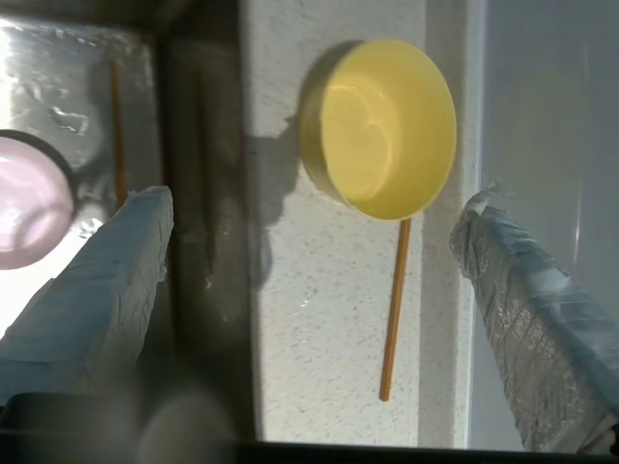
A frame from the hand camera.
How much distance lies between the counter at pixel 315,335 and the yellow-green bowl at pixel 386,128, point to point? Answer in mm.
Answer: 173 mm.
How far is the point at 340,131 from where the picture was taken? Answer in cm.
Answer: 32.1 cm.
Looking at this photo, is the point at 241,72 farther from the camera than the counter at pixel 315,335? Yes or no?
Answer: No.
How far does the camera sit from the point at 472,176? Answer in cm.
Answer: 34.9 cm.
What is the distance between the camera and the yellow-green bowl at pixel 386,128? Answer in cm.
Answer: 33.7 cm.
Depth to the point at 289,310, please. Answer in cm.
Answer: 31.5 cm.
